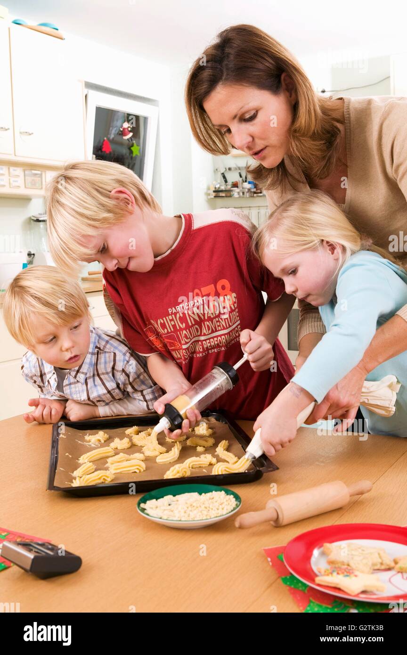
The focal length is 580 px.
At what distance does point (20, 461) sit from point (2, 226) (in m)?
3.14

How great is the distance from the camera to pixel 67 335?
158 cm

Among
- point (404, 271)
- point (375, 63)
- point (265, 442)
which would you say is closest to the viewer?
point (265, 442)

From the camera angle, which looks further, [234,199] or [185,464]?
[234,199]

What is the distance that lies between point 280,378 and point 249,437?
34cm

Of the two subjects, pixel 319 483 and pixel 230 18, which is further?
pixel 230 18

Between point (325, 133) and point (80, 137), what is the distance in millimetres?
3269

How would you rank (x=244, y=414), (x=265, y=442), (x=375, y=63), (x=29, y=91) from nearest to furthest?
(x=265, y=442), (x=244, y=414), (x=29, y=91), (x=375, y=63)

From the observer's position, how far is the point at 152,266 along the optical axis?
1.47 meters

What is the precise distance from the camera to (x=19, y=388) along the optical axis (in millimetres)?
3576

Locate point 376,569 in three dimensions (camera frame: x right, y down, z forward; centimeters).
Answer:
(23, 32, 77)

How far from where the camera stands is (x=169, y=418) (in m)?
1.22

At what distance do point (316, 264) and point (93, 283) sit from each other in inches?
118

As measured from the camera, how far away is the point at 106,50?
16.1 ft

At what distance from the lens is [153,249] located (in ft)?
4.92

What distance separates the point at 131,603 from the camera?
745mm

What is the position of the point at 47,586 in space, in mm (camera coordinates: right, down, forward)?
(-213, 354, 794)

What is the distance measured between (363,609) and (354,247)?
850 millimetres

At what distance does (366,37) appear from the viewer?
487 centimetres

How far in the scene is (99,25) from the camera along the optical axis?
14.1ft

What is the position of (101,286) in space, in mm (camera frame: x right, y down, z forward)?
(-732, -292, 4168)

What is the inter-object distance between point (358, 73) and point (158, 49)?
184cm

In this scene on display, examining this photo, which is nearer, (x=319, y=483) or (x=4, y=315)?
(x=319, y=483)
